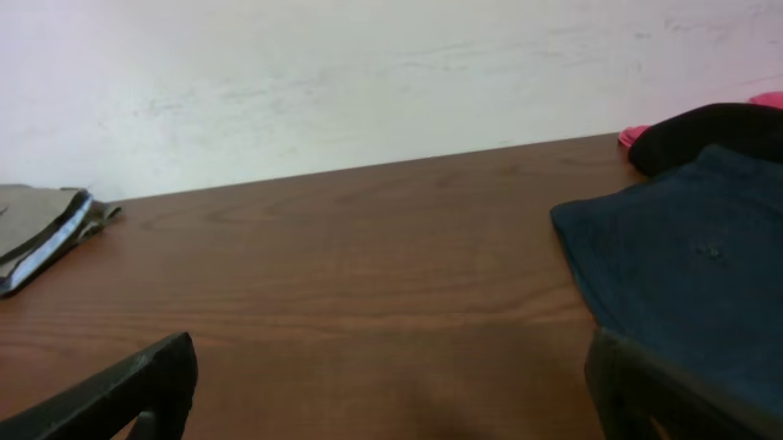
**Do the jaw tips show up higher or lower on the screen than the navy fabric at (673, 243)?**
lower

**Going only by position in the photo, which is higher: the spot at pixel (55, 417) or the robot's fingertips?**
the robot's fingertips

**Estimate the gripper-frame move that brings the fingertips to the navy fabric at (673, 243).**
right 24.8 centimeters, then down 9.2 centimeters, then forward 23.3 centimeters

